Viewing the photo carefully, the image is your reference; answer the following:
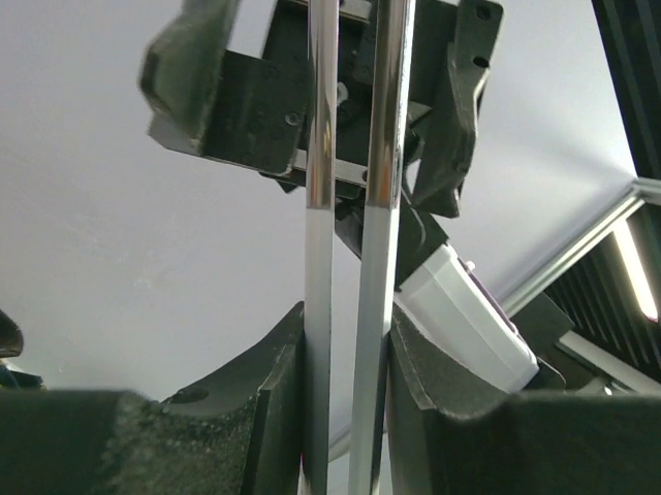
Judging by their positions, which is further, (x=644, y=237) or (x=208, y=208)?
(x=644, y=237)

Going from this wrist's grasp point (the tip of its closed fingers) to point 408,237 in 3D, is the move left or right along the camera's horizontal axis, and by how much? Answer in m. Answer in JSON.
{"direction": "right", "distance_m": 0.048}

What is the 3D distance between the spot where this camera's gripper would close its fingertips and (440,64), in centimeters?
13.5

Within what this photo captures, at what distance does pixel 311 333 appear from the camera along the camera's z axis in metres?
0.113

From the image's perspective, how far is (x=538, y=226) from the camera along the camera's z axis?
2.675 ft

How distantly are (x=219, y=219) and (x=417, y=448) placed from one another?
597 millimetres

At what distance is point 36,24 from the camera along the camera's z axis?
517 mm

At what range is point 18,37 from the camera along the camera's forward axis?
0.515 metres

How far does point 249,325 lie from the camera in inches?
27.41

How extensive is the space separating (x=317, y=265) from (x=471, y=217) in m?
0.699

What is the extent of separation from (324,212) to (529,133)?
2.374 ft

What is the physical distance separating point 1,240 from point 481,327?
1.888ft

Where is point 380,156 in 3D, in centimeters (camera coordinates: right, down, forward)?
(1.2, -2.2, 10.8)

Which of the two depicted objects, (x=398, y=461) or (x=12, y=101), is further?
(x=12, y=101)

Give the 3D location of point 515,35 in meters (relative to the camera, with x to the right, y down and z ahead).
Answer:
(0.279, -0.319, 0.650)

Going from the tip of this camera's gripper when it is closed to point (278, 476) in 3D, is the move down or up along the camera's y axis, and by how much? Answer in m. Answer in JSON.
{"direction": "down", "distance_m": 0.022}

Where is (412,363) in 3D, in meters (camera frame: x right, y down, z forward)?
(0.017, 0.024, 0.091)

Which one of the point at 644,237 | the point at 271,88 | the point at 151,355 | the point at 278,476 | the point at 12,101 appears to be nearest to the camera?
the point at 278,476

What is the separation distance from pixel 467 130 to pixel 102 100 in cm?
53.8

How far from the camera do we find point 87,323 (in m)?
0.630

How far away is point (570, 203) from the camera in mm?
814

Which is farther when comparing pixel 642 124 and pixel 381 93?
pixel 642 124

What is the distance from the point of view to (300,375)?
4.24 inches

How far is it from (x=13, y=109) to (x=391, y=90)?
0.585m

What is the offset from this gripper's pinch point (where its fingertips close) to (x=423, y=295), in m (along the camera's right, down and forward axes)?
(0.065, 0.016, 0.185)

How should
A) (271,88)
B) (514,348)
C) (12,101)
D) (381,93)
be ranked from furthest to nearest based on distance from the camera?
1. (12,101)
2. (514,348)
3. (271,88)
4. (381,93)

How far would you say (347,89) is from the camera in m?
0.227
